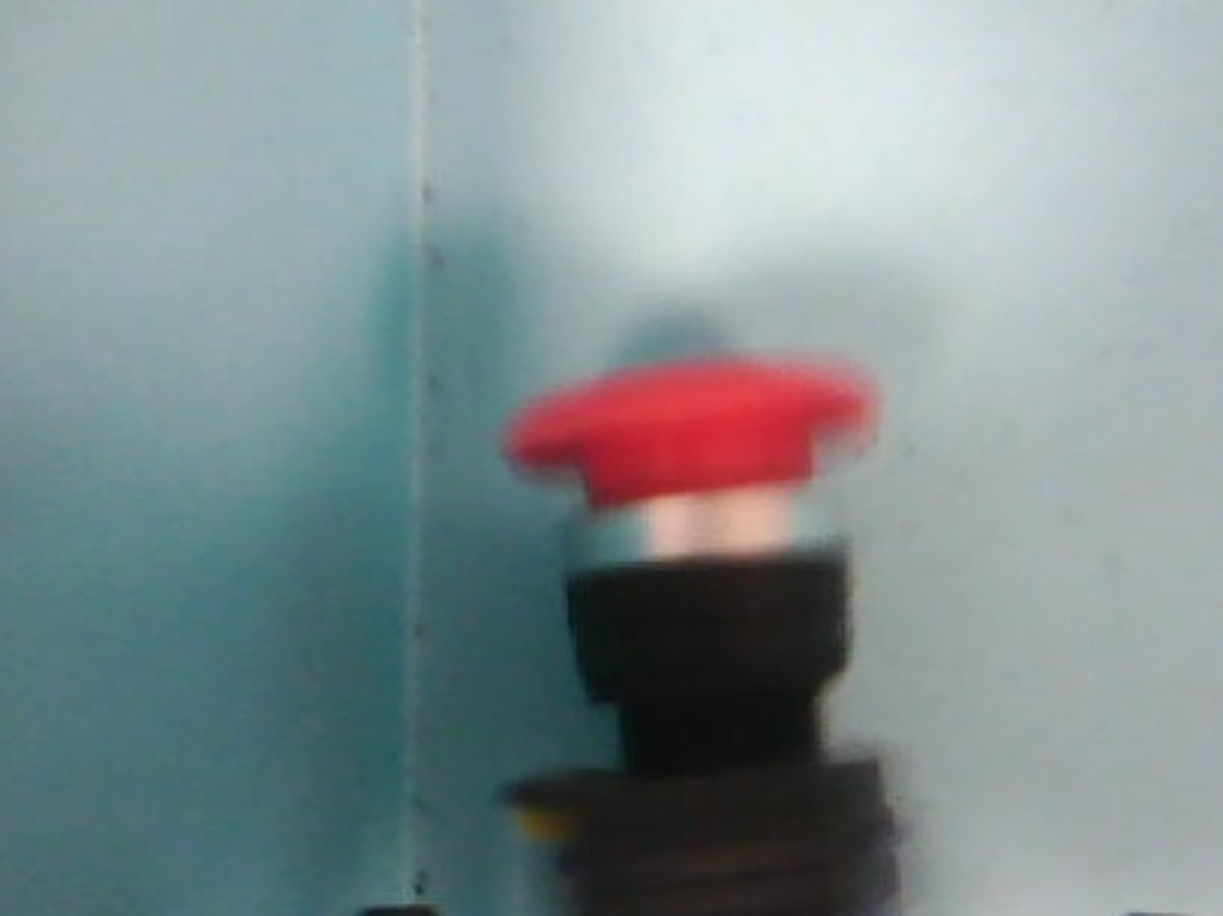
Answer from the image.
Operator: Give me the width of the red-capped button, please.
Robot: 14mm.
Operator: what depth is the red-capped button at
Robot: 159mm.
